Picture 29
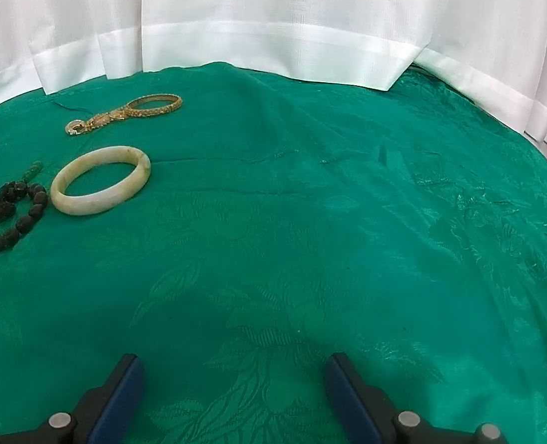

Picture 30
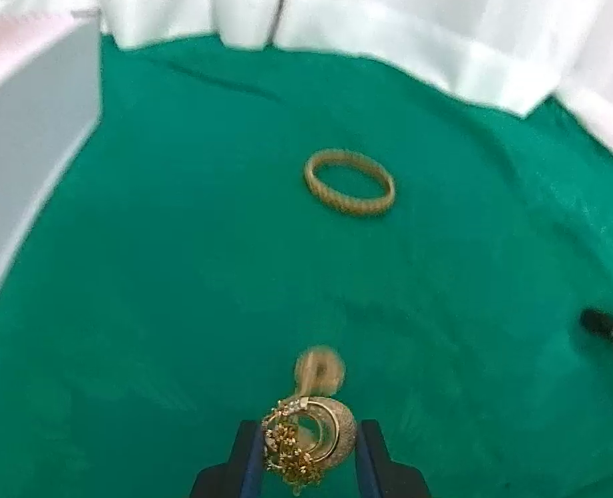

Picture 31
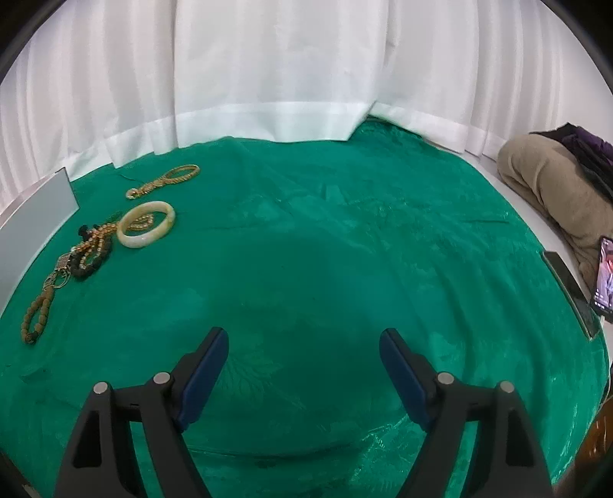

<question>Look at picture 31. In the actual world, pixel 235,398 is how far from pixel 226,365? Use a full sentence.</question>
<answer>The Euclidean distance from pixel 235,398 to pixel 226,365 measures 2 centimeters.</answer>
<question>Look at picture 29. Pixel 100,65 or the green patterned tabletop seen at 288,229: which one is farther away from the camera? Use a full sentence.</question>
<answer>Between the green patterned tabletop seen at 288,229 and pixel 100,65, the one that lies farther from the camera is pixel 100,65.</answer>
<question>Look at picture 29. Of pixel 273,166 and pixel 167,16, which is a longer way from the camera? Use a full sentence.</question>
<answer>Out of pixel 273,166 and pixel 167,16, the one further from the camera is pixel 167,16.</answer>
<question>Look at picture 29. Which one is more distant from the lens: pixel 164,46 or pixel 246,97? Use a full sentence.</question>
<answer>In terms of distance to the camera, between pixel 164,46 and pixel 246,97 the larger belongs to pixel 164,46.</answer>
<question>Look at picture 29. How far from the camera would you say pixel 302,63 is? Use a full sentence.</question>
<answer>The camera sees pixel 302,63 at a depth of 42 centimeters.</answer>
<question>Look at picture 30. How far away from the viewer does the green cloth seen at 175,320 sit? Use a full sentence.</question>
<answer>Seen from the camera, the green cloth seen at 175,320 lies at a depth of 17 centimeters.</answer>
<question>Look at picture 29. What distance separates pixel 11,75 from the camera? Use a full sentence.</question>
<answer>The photo places pixel 11,75 at a depth of 41 centimeters.</answer>
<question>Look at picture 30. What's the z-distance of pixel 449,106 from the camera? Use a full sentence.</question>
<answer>The distance between the camera and pixel 449,106 comes out to 41 centimeters.</answer>
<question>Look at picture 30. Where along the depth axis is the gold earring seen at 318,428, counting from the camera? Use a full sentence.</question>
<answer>The photo places the gold earring seen at 318,428 at a depth of 11 centimeters.</answer>
